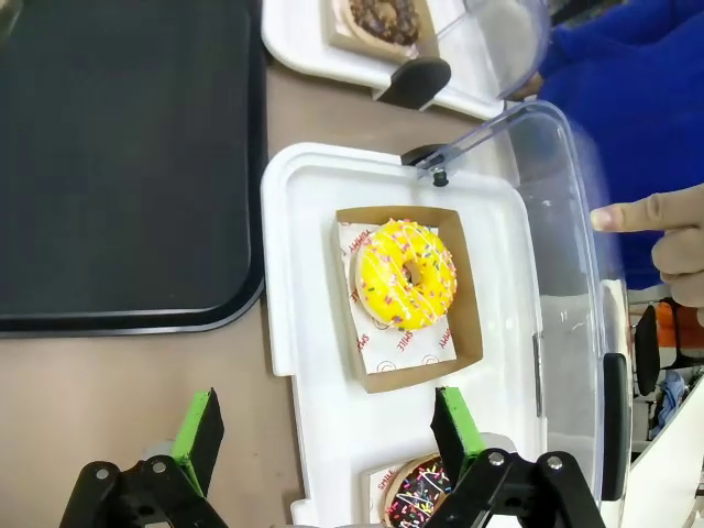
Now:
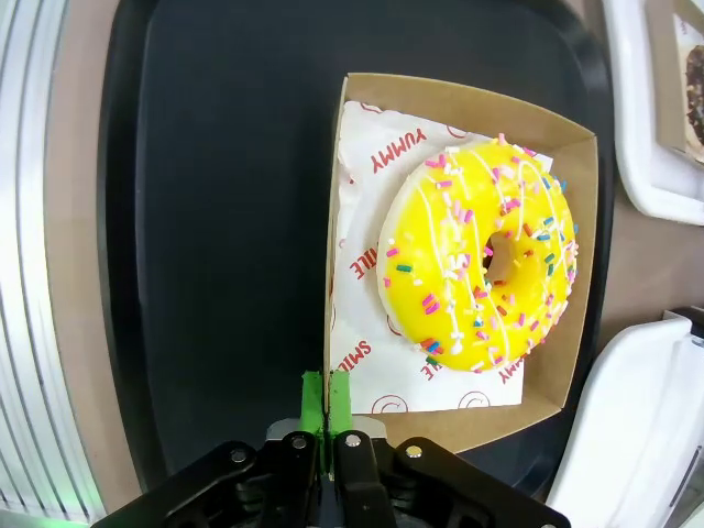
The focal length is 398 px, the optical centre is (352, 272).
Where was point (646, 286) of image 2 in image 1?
[340, 137]
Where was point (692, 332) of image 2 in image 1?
[404, 163]
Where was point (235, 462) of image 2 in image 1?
on the gripper
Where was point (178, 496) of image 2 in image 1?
on the gripper
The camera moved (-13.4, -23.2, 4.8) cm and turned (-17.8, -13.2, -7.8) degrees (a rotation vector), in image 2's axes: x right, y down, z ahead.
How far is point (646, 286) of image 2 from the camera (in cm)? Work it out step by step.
Same point in image 1: (340, 137)
Lens distortion: too large to triangulate
Depth ≈ 24.3 cm
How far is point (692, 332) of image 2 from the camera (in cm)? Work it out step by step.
Same point in image 1: (404, 163)
Lens distortion: too large to triangulate
Depth ≈ 23.2 cm
